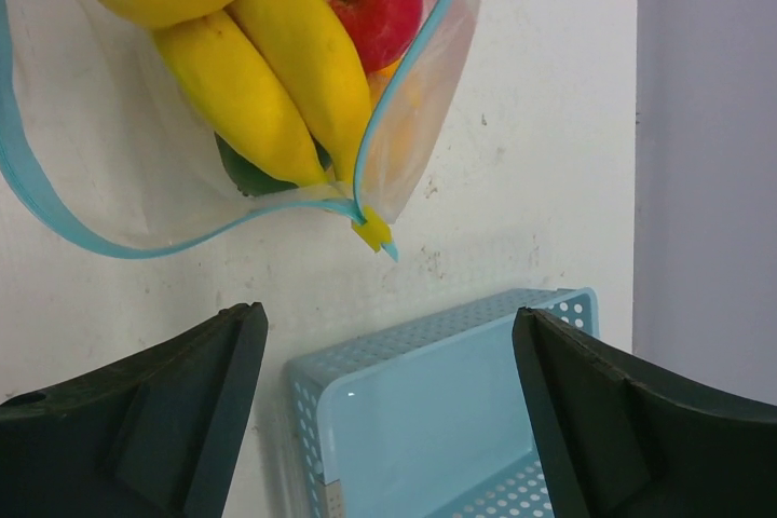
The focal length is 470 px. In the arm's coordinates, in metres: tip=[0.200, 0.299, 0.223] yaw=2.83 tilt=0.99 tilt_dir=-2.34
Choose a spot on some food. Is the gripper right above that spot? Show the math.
Food: pixel (233, 89)
Where the gripper would land: (218, 277)
Gap right in the image ≈ -0.031 m (measured in the arm's xy plane; from this camera angle, the point appears right of the landing spot)
Gap up in the image ≈ 0.083 m
Image right, in the arm's axes = (cos(yaw), sin(yaw)) = (cos(2.83), sin(2.83)) = (-0.952, 0.307)
Image up, in the arm's axes = (-sin(yaw), cos(yaw)) = (-0.307, -0.952)
Move = gap right × image right + gap up × image up = -0.031 × (-0.952, 0.307) + 0.083 × (-0.307, -0.952) = (0.004, -0.089) m
Target = tip + move = (0.200, 0.299) + (0.004, -0.089) = (0.204, 0.210) m
Length of the move = √(0.004² + (-0.089)²) = 0.089 m
Lined up (within 0.02 m)? 0.089 ≥ 0.02, so no
